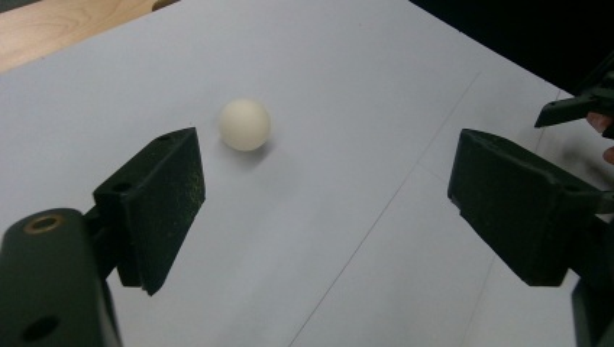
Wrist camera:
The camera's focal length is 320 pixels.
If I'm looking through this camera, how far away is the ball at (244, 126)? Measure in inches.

9.0

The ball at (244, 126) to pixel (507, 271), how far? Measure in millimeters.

234

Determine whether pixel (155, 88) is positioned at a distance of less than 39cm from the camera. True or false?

true

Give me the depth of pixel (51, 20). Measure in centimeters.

31.7

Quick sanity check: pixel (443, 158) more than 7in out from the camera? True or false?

true

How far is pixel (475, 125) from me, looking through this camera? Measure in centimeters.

33.2

